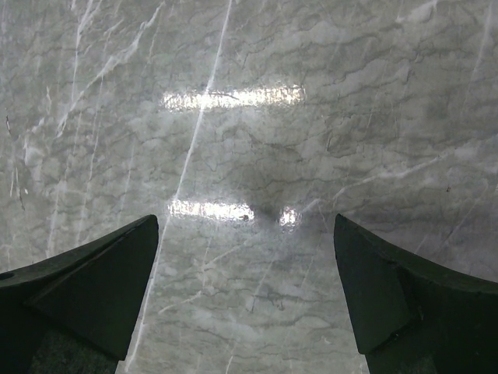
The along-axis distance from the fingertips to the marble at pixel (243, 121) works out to 5.9 cm.
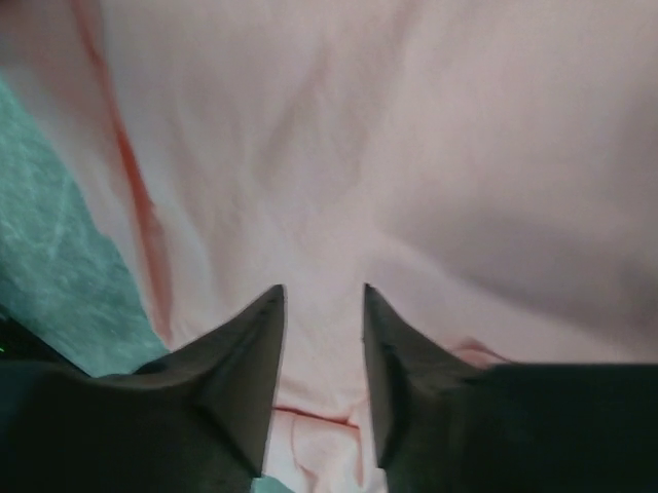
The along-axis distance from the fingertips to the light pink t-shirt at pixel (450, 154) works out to 5.4 cm.
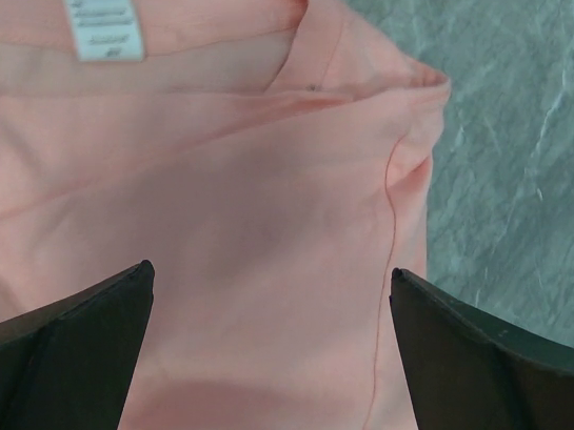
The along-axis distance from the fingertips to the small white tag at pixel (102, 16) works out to 9.3 cm.
